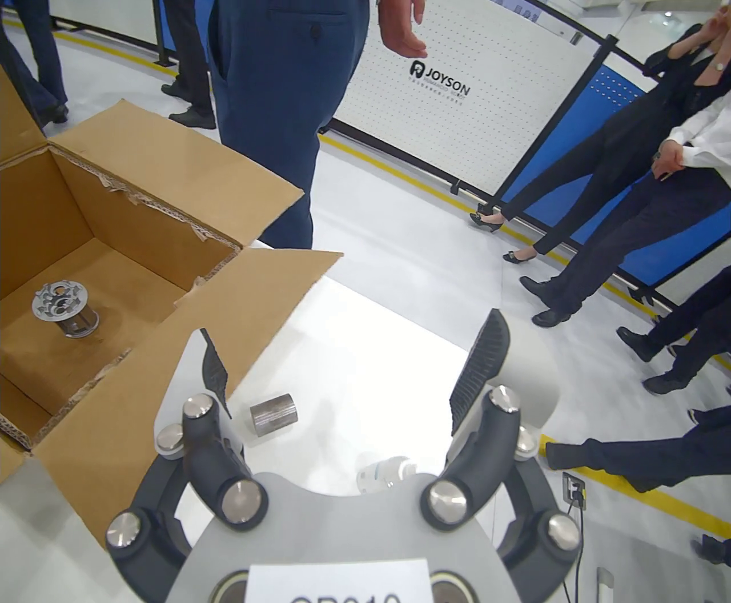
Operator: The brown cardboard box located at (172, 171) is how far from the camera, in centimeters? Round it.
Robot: 31 centimeters
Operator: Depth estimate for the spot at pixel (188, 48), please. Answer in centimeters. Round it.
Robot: 139 centimeters
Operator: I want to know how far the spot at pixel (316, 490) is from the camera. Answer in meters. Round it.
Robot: 0.32 meters
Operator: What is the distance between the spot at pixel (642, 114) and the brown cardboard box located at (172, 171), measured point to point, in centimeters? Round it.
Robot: 175 centimeters
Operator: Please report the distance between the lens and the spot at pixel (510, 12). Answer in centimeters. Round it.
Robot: 136 centimeters
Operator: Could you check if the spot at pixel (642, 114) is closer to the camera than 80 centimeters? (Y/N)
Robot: N
